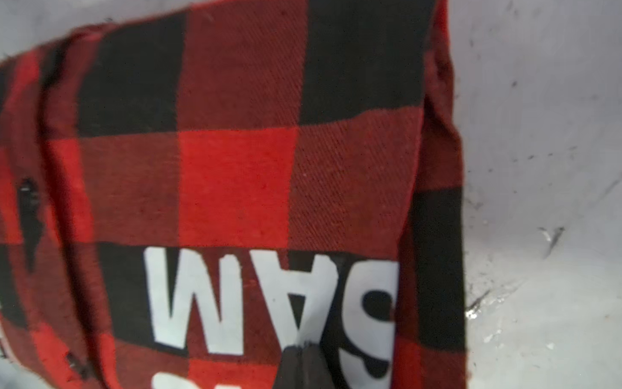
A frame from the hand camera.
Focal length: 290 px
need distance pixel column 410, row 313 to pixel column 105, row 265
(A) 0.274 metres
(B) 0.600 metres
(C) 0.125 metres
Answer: (C) 0.125 metres
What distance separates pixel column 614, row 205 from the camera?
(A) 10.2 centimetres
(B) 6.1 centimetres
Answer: (A) 10.2 centimetres
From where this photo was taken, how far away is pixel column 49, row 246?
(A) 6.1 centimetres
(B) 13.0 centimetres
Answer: (B) 13.0 centimetres
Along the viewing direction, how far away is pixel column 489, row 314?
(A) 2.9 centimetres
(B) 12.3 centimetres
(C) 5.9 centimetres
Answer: (B) 12.3 centimetres
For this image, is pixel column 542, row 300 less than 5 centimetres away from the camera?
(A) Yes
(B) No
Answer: (B) No
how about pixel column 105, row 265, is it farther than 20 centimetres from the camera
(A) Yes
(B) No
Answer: (B) No
